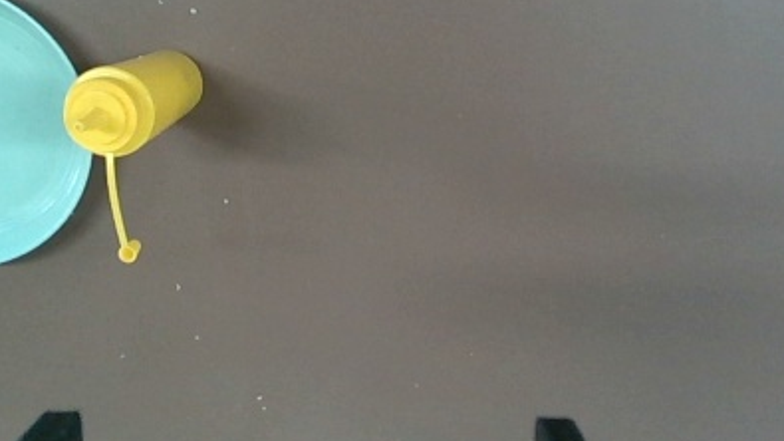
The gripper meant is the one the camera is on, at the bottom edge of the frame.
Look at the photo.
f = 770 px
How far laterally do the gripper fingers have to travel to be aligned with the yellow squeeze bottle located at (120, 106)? left 11.3 centimeters
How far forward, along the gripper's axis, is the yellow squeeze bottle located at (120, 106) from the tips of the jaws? 23.9 centimeters
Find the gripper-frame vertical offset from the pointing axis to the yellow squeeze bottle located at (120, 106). up 5.7 centimeters
